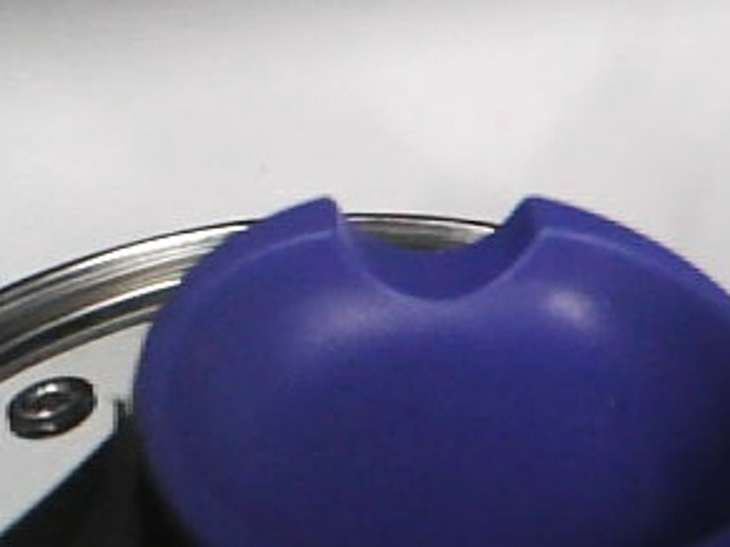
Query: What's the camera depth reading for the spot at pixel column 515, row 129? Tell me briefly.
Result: Close to 0.420 m.
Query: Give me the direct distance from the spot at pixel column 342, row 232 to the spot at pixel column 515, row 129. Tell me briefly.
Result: Looks like 0.303 m.
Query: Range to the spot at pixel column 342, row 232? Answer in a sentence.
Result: It's about 0.125 m away.
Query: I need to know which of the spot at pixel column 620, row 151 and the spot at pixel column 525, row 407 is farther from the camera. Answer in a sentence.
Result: I think the spot at pixel column 620, row 151.
